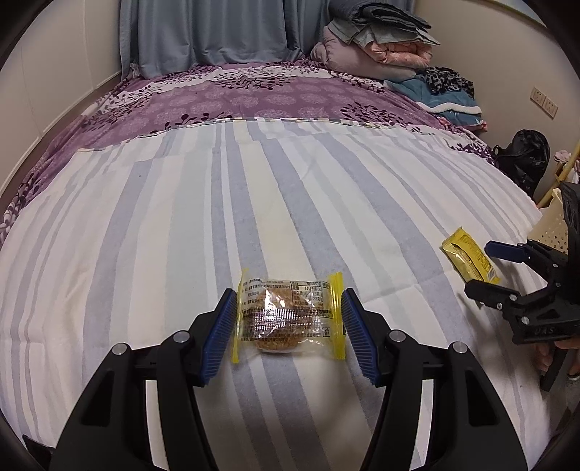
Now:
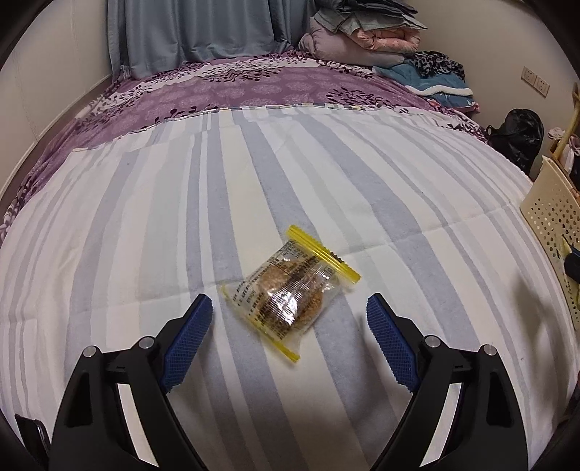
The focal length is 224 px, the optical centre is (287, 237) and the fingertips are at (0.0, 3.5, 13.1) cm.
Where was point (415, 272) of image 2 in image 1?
[437, 313]
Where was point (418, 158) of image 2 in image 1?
[438, 189]
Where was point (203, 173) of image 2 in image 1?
[227, 198]
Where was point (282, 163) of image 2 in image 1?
[310, 192]
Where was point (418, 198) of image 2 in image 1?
[440, 235]
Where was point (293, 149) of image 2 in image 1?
[319, 176]
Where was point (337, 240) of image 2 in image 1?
[369, 282]
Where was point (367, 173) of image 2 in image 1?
[394, 208]
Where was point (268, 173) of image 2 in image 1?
[298, 205]
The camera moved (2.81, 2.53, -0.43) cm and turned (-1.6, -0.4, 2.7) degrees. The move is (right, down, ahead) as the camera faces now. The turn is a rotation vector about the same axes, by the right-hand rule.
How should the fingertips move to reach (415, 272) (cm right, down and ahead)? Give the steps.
In image 1: (437, 313)
Lens distortion: too large to triangulate
Depth ≈ 14.8 cm
Right of the camera ≈ 9.7 cm
Down from the camera ≈ 2.6 cm
From the fingertips = (right, down, depth) − fingertips = (9.7, 2.6, 14.8) − (0.0, 3.5, 13.1) = (9.7, -0.9, 1.7) cm
Between the fingers? no
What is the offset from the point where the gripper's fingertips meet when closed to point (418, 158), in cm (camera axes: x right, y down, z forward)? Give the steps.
In image 1: (438, 189)
Lens distortion: too large to triangulate
Depth ≈ 25.4 cm
Right of the camera ≈ 17.8 cm
Down from the camera ≈ -10.9 cm
From the fingertips = (right, down, depth) − fingertips = (17.8, -10.9, 25.4) − (0.0, 3.5, 13.1) = (17.8, -14.4, 12.3) cm
Between the fingers? no
